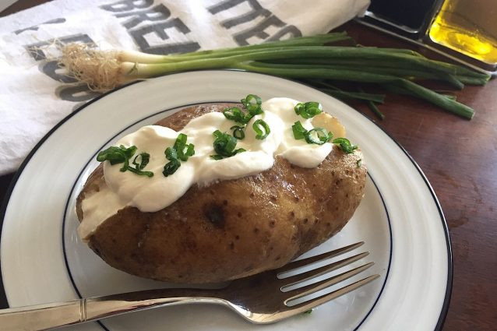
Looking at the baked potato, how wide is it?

Just about 9 cm.

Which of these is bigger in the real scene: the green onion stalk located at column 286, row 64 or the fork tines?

Larger one: the green onion stalk.

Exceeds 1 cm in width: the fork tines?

Yes

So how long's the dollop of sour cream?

Around 12 cm long.

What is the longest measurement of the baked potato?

14 cm.

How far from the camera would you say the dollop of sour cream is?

Its depth is about 34 cm.

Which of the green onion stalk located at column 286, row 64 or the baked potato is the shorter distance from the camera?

The baked potato is in front.

